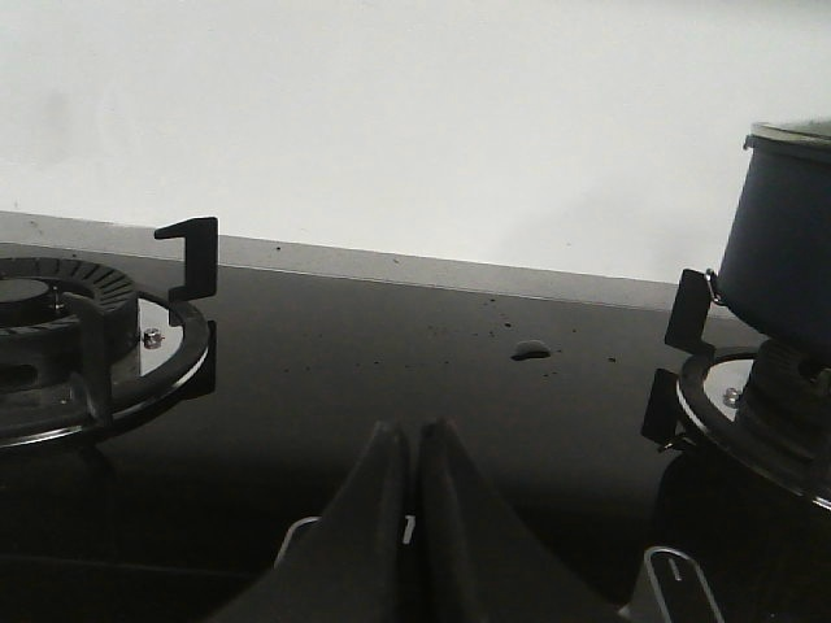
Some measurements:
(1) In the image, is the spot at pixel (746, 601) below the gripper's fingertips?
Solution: Yes
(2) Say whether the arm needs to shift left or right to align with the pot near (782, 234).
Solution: right
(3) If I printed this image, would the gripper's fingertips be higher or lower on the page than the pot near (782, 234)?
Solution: Lower
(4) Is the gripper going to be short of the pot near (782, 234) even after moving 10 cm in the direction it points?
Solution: Yes
